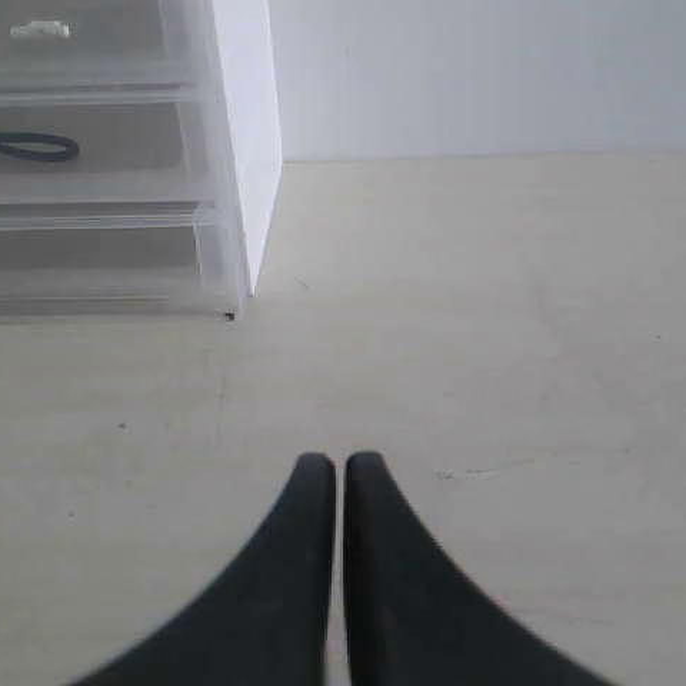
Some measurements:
Lining my fingers up with the small white tab handle seen at 39,29 takes a sideways move of 0.158 metres to the left.
Projected onto the approach axis, the distance from the fingertips to the small white tab handle seen at 39,29 comes to 0.300 metres.
The up/down move of the end effector in its own frame that lines it up with the small white tab handle seen at 39,29 is 0.081 metres up.
